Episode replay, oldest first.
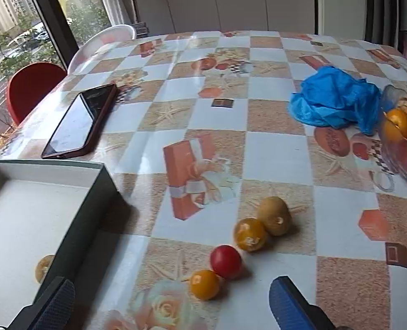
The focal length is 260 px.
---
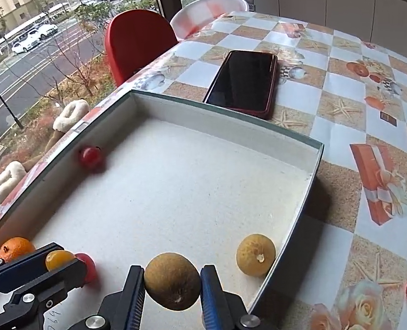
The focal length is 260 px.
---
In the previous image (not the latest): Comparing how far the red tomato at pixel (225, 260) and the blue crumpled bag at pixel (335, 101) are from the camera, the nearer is the red tomato.
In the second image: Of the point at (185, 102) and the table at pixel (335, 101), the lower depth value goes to the point at (185, 102).
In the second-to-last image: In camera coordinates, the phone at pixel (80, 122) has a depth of 12.7 in.
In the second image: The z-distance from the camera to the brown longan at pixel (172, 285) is 3.9 in.
